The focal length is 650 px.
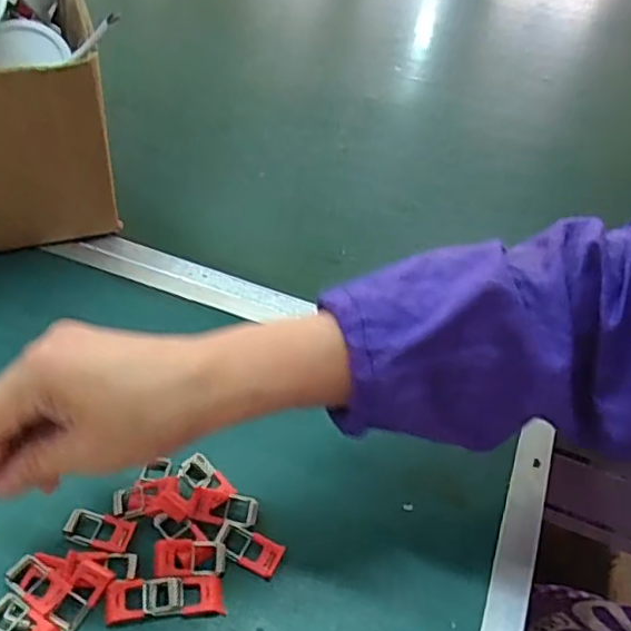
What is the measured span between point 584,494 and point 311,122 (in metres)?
0.471

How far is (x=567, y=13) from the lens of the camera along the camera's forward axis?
3.889 feet

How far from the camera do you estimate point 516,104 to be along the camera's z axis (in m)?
0.914

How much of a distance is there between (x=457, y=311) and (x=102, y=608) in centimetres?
22.4

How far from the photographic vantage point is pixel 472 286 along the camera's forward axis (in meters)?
0.291

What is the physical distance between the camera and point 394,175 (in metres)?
0.692

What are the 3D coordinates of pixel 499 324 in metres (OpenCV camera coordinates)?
(0.081, 0.004, 0.292)

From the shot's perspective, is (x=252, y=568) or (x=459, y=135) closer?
(x=252, y=568)

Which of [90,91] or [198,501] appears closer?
[198,501]

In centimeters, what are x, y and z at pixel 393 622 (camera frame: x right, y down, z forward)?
(3.9, 15.6, 33.2)

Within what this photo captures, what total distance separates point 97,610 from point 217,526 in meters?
0.073

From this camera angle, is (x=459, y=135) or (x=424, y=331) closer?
(x=424, y=331)

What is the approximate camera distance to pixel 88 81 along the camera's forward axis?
1.476ft

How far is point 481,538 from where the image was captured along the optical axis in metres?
0.367

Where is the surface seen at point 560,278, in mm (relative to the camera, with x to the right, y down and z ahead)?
(108, -16, 293)

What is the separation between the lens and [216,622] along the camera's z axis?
0.319 metres

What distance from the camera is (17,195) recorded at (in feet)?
1.600

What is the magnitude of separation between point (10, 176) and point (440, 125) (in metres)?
0.488

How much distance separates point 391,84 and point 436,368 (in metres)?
0.633

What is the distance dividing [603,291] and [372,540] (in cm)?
18.1

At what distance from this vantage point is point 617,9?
125.3 cm

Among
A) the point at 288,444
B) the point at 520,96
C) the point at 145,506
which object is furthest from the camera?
the point at 520,96

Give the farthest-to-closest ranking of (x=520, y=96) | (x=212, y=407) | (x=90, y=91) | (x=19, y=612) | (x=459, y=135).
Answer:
(x=520, y=96)
(x=459, y=135)
(x=90, y=91)
(x=19, y=612)
(x=212, y=407)
